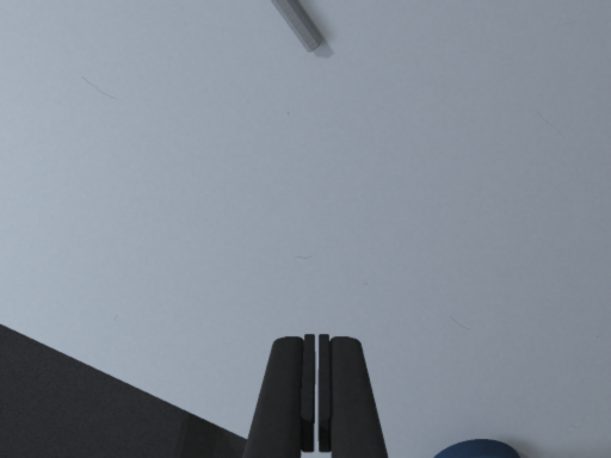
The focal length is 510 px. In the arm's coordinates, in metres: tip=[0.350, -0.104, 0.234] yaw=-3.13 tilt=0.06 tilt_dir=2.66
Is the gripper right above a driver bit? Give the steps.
Driver bit: at (297, 24)
Spot straight below the gripper: (300, 97)
Offset right in the picture ~ -0.002 m
Offset up in the picture ~ 0.042 m
Picture right, in the arm's axes = (cos(yaw), sin(yaw)) = (cos(-3.13), sin(-3.13)) = (-1.000, -0.012)
Picture up, in the arm's axes = (-sin(yaw), cos(yaw)) = (0.012, -1.000)
Move = offset right * picture right + offset up * picture up = -0.002 * (-1.000, -0.012) + 0.042 * (0.012, -1.000) = (0.003, -0.042) m
New position = tip + move = (0.350, -0.104) + (0.003, -0.042) = (0.353, -0.146) m
Length of the move = sqrt(0.003**2 + (-0.042)**2) = 0.042 m
Lined up (within 0.02 m)? 0.042 >= 0.02, so no
